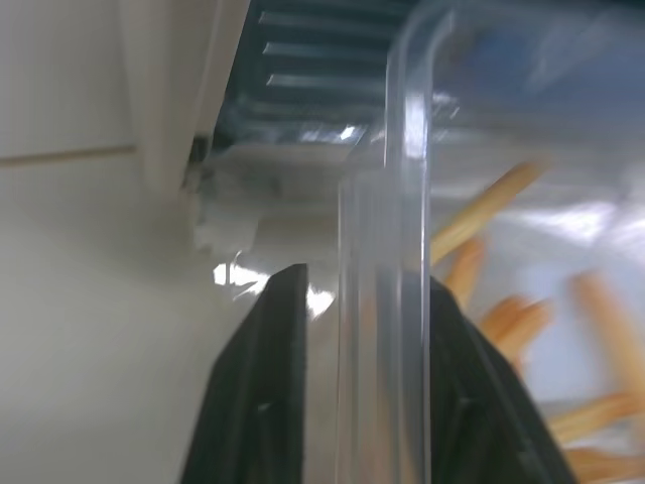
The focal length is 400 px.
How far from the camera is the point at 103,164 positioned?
6.28 inches

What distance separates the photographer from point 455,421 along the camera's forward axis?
6.6 cm

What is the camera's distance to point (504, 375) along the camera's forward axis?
6.6 centimetres

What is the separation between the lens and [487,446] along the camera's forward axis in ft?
0.202

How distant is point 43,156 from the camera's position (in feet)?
0.514

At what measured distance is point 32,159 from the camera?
0.511 feet

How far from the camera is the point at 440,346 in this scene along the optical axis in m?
0.072

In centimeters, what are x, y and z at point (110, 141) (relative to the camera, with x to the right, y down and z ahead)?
(-8.7, -4.2, 16.2)

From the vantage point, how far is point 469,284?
14.9 cm

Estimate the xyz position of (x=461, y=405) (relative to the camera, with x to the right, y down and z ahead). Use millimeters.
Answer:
(22, 26, 64)

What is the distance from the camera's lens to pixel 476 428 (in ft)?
0.208

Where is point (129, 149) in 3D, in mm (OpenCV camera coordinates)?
(-80, -39, 162)
